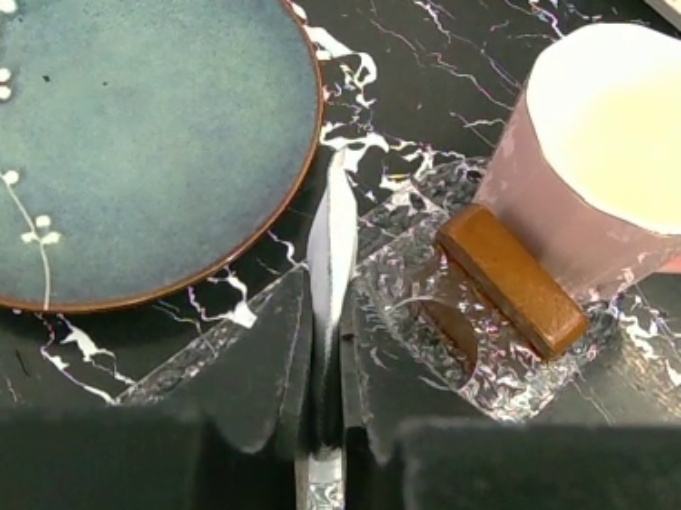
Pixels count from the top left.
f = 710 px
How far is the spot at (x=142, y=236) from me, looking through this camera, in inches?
I'd estimate 12.4 inches.
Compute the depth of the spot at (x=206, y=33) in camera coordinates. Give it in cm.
About 36.1 centimeters.
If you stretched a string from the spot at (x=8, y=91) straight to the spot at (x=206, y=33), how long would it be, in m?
It comes to 0.102 meters.
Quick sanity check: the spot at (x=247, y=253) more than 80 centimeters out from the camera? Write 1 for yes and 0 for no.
0
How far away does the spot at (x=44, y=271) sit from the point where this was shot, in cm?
It's roughly 30.0 centimeters from the lens.
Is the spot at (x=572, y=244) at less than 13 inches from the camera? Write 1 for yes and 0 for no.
1
